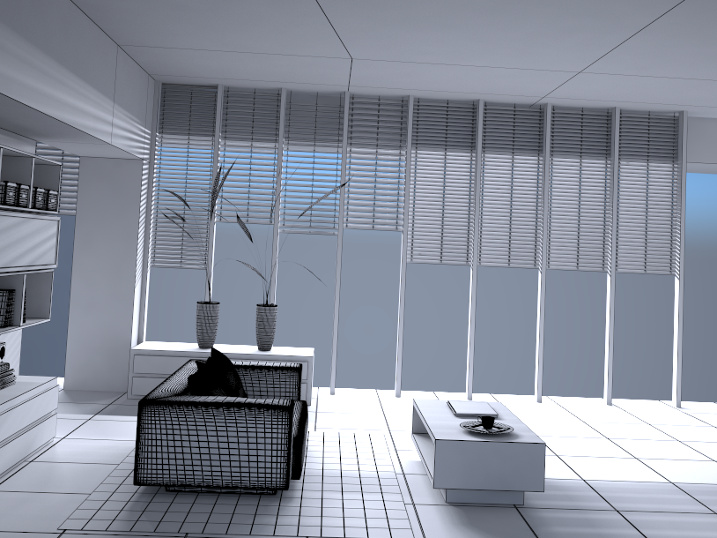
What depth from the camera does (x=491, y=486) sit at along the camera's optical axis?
4.62m

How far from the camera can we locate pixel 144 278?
7778 millimetres

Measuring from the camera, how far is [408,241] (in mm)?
7994

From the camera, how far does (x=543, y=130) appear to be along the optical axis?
797 centimetres

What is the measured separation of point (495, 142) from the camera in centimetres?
799

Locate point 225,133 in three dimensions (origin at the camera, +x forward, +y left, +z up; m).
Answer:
(7.88, 1.37, 1.39)

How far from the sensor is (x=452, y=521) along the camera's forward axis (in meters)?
4.39

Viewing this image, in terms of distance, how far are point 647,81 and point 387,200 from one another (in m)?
2.76

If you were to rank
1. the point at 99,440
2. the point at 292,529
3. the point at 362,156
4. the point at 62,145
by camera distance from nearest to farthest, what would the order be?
the point at 292,529, the point at 99,440, the point at 62,145, the point at 362,156

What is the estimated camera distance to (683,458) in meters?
6.00

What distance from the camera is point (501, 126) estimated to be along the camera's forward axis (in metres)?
7.99

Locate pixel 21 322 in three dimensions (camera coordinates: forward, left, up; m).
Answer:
(5.63, 2.40, -0.37)

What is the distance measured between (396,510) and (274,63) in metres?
3.96

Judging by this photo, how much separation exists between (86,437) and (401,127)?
4209 mm

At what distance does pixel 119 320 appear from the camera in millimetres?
7521

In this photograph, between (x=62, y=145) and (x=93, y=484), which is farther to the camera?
(x=62, y=145)

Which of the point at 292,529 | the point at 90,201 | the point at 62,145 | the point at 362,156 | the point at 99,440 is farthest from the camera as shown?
the point at 362,156

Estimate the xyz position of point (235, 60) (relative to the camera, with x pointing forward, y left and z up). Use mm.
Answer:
(6688, 1078, 1825)

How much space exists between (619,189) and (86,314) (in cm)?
551

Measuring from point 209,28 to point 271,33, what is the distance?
466mm

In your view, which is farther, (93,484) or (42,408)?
(42,408)

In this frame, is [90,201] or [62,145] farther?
[90,201]

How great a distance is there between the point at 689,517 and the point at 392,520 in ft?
5.80
